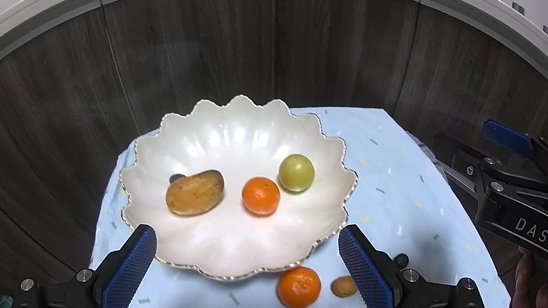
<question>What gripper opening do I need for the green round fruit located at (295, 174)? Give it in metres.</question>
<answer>0.046 metres, roughly.</answer>
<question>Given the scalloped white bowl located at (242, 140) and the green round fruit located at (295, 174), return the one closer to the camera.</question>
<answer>Going with the green round fruit.</answer>
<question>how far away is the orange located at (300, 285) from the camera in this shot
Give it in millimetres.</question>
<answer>201 millimetres.</answer>
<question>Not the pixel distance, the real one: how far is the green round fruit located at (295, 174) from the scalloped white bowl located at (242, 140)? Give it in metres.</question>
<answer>Around 0.120 metres.</answer>
